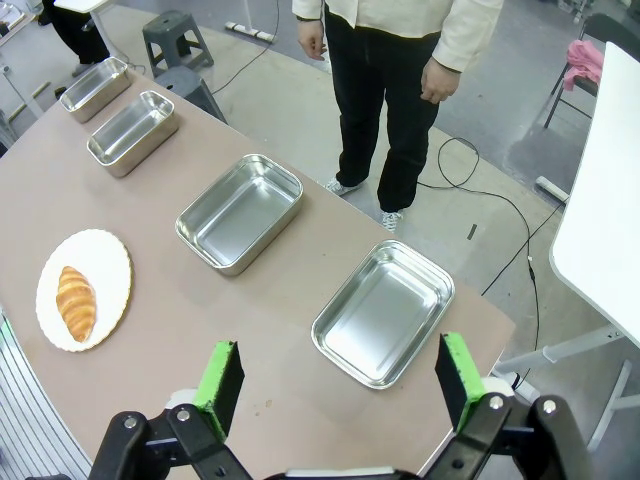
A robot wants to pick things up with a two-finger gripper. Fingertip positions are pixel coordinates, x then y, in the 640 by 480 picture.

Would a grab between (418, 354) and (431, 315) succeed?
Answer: No

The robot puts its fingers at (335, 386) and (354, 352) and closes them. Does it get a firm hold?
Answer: Yes

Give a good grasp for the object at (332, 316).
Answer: [[328, 284], [361, 303]]

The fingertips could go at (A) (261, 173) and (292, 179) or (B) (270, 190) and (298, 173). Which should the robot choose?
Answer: B

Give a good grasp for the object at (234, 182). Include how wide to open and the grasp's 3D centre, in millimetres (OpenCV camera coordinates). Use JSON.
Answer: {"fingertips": [[264, 225], [285, 242]], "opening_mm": 45, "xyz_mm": [-69, -20, 542]}

